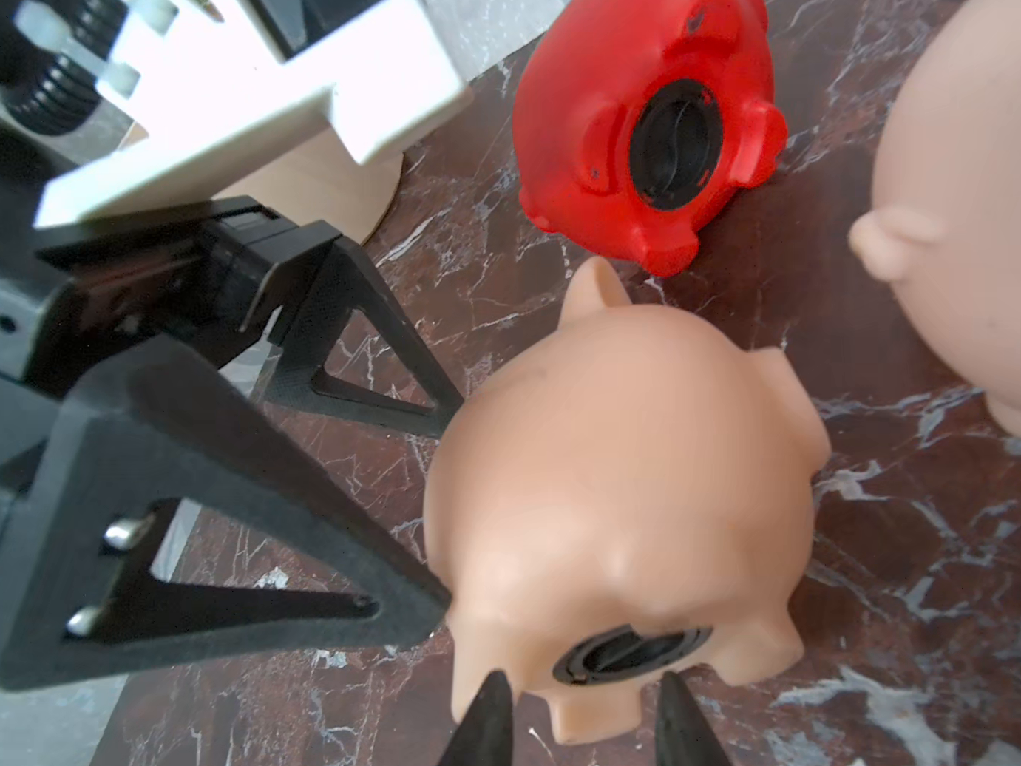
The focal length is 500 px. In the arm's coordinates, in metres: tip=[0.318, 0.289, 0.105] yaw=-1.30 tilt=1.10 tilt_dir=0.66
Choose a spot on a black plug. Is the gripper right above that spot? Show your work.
Black plug: pixel (633, 649)
Where the gripper would land: (757, 700)
Error right in the picture ≈ -0.006 m
Error up in the picture ≈ 0.009 m
Picture right, in the arm's axes = (cos(yaw), sin(yaw)) = (cos(-1.30), sin(-1.30)) = (0.267, -0.964)
Picture up, in the arm's axes = (-sin(yaw), cos(yaw)) = (0.964, 0.267)
Move = error right * picture right + error up * picture up = -0.006 * (0.267, -0.964) + 0.009 * (0.964, 0.267) = (0.007, 0.008) m
Target = tip + move = (0.318, 0.289) + (0.007, 0.008) = (0.325, 0.297) m
Length of the move = sqrt(0.007^2 + 0.008^2) = 0.011 m
Lined up (within 0.02 m)? 0.011 < 0.02, so yes
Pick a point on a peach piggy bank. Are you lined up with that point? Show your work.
Peach piggy bank: pixel (622, 461)
Where the gripper would land: (757, 700)
Error right in the picture ≈ 0.010 m (measured in the arm's xy plane; from this camera angle, the point appears left of the landing spot)
Error up in the picture ≈ 0.043 m
Picture right, in the arm's axes = (cos(yaw), sin(yaw)) = (cos(-1.30), sin(-1.30)) = (0.267, -0.964)
Picture up, in the arm's axes = (-sin(yaw), cos(yaw)) = (0.964, 0.267)
Move = error right * picture right + error up * picture up = 0.010 * (0.267, -0.964) + 0.043 * (0.964, 0.267) = (0.044, 0.002) m
Target = tip + move = (0.318, 0.289) + (0.044, 0.002) = (0.362, 0.291) m
Length of the move = sqrt(0.044^2 + 0.002^2) = 0.044 m
Lined up (within 0.02 m)? 0.044 >= 0.02, so no
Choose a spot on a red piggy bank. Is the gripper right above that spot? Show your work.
Red piggy bank: pixel (652, 114)
Where the gripper would land: (757, 700)
Error right in the picture ≈ 0.017 m (measured in the arm's xy plane; from this camera angle, the point appears left of the landing spot)
Error up in the picture ≈ 0.180 m
Picture right, in the arm's axes = (cos(yaw), sin(yaw)) = (cos(-1.30), sin(-1.30)) = (0.267, -0.964)
Picture up, in the arm's axes = (-sin(yaw), cos(yaw)) = (0.964, 0.267)
Move = error right * picture right + error up * picture up = 0.017 * (0.267, -0.964) + 0.180 * (0.964, 0.267) = (0.178, 0.032) m
Target = tip + move = (0.318, 0.289) + (0.178, 0.032) = (0.496, 0.321) m
Length of the move = sqrt(0.178^2 + 0.032^2) = 0.181 m
Lined up (within 0.02 m)? 0.181 >= 0.02, so no
